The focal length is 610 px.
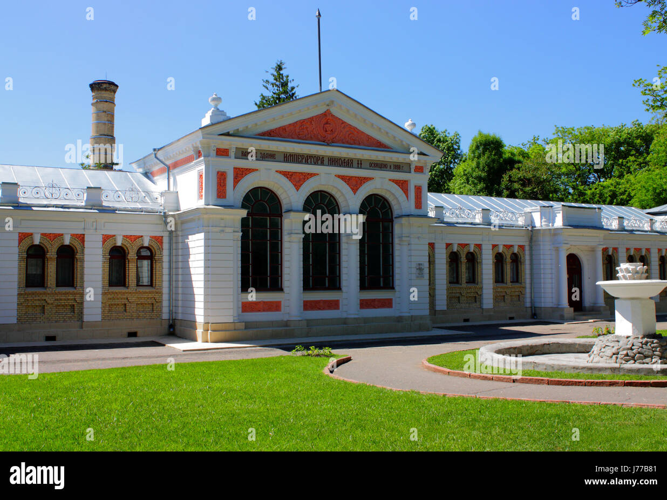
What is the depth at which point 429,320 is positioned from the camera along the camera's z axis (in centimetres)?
2588

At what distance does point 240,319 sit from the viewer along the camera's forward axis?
22.2m

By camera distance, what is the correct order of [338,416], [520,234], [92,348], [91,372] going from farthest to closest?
1. [520,234]
2. [92,348]
3. [91,372]
4. [338,416]

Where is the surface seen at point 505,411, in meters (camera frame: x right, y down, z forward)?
(2.52, 2.37, 8.92)

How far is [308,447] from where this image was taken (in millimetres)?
7117

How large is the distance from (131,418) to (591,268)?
30457mm

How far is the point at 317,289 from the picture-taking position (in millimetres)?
23938

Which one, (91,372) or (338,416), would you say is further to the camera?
(91,372)

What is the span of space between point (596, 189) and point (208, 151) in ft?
152

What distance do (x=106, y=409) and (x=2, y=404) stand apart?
194 centimetres

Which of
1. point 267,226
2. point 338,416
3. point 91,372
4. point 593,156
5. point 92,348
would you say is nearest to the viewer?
point 338,416

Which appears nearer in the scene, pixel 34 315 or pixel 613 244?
pixel 34 315

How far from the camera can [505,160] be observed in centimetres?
5769

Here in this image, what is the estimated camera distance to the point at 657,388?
10.9 metres

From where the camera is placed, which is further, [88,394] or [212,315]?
[212,315]

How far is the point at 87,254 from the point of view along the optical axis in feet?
74.0

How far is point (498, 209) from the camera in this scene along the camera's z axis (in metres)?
35.7

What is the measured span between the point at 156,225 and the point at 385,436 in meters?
18.3

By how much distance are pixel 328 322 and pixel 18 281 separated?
444 inches

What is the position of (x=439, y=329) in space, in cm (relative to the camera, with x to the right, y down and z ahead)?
(456, 345, 2623)

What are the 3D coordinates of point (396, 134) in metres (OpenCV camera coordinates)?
(2.62, -4.82, 25.34)

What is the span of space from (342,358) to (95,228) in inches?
469

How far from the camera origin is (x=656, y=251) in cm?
3750
